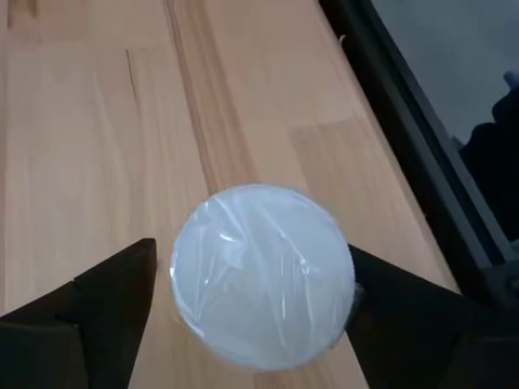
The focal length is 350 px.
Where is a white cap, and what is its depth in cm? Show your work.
Position in the image: (263, 276)
Endpoints: (173, 289), (351, 264)
Size in pixels = sqrt((351 - 173)^2 + (289 - 264)^2) = 180 px
True size: about 4.5 cm
Distance from the camera = focal length * true size / size in pixels = 350 * 4.5 / 180 = 8.8 cm
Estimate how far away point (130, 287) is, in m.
0.082
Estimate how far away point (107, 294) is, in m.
0.070
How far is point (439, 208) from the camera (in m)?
0.167
